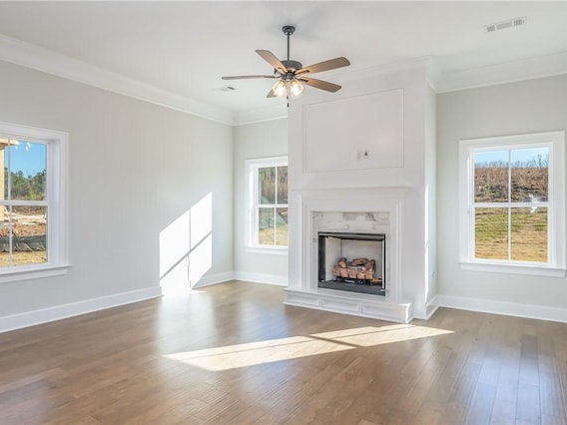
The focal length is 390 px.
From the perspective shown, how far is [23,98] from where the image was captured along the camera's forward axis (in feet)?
13.6

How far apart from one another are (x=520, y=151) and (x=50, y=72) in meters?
5.69

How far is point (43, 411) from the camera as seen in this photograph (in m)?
2.41

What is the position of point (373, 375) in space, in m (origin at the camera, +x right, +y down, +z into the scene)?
(0.70, 1.26, 3.02)

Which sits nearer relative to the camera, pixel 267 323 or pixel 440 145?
pixel 267 323

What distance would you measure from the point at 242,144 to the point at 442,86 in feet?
11.4

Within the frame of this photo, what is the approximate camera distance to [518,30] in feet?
12.9

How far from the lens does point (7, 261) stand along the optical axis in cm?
411

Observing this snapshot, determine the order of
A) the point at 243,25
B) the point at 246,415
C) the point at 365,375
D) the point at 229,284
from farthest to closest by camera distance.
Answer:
the point at 229,284 → the point at 243,25 → the point at 365,375 → the point at 246,415

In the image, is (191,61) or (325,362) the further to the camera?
(191,61)

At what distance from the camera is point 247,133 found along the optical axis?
23.0 feet

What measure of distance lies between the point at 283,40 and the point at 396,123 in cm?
173

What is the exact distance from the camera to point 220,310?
487cm

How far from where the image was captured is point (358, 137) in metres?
5.04

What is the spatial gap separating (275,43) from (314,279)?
3.03 meters

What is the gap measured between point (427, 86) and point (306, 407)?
3.95 m

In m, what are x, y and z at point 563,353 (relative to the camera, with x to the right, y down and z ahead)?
(2.50, 1.26, 3.55)

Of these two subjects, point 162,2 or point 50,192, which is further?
point 50,192

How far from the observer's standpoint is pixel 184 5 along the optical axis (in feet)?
11.0

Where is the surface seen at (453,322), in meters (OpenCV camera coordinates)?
(1.93, 1.25, 4.47)

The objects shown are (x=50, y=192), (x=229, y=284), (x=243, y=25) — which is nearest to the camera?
(x=243, y=25)

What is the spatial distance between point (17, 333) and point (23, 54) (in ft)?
9.72

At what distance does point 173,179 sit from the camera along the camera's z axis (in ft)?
19.6
